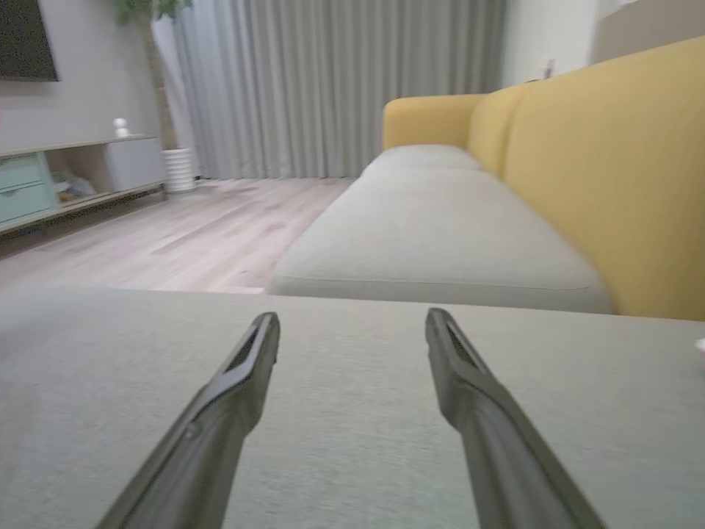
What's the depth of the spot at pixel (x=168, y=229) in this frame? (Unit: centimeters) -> about 214.5 centimeters
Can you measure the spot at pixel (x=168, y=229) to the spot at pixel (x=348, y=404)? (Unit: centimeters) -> about 221.1 centimeters
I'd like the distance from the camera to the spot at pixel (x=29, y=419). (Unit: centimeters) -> about 24.1 centimeters
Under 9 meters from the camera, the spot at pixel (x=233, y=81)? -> yes
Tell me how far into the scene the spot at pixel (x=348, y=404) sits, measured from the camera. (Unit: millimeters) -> about 243 millimeters
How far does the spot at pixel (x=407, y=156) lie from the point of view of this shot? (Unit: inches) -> about 76.3 inches
